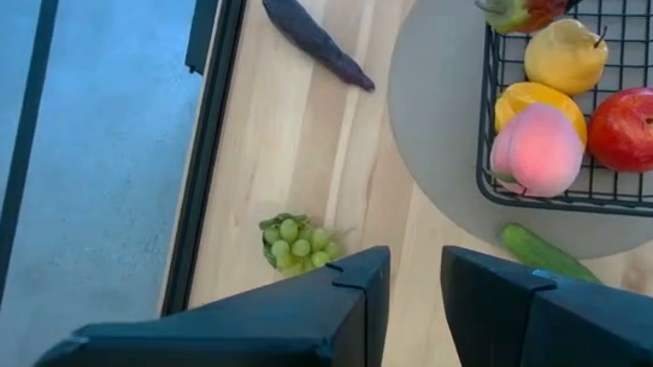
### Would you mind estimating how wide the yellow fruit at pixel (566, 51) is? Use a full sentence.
The yellow fruit at pixel (566, 51) is roughly 7.5 cm across.

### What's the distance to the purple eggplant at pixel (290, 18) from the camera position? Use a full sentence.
The purple eggplant at pixel (290, 18) has a depth from the camera of 44.2 cm.

